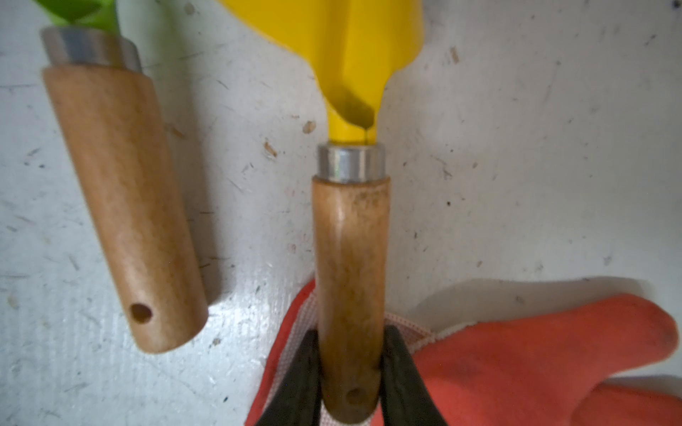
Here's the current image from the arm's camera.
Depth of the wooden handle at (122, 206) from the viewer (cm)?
Approx. 6.6 cm.

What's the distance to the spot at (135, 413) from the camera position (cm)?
Approx. 9.9 cm.

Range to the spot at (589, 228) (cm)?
Approx. 10.3 cm.

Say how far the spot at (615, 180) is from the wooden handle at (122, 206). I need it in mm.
Approx. 181 mm.

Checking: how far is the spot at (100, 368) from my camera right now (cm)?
Approx. 9.5 cm.

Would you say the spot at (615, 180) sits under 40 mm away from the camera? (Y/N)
N.

